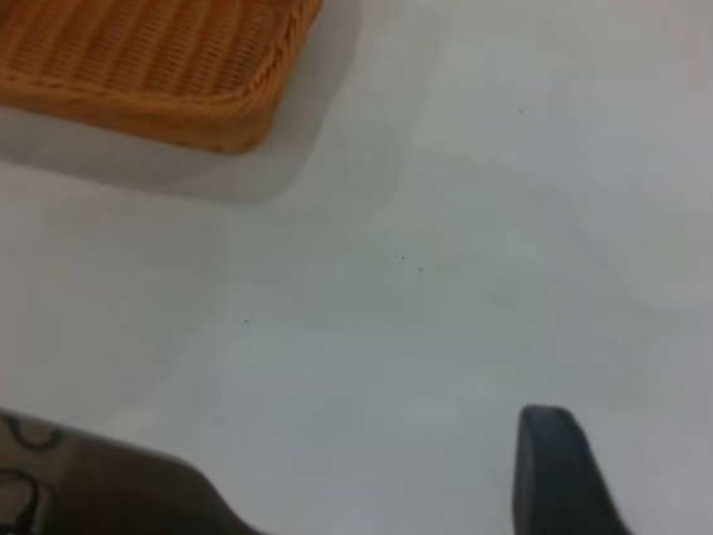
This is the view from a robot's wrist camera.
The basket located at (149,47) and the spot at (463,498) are 0.361m apart.
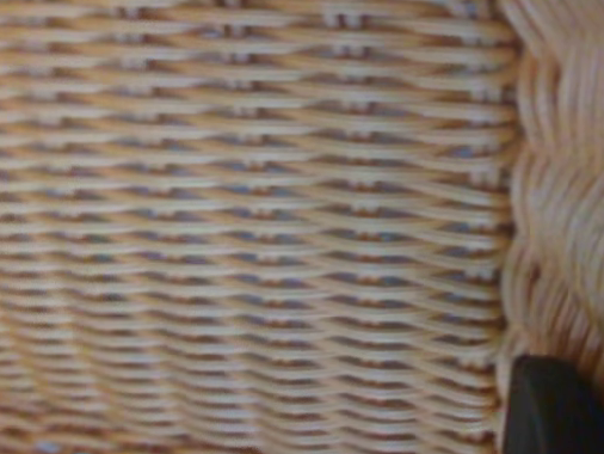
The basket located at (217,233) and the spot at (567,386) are 0.090m apart.
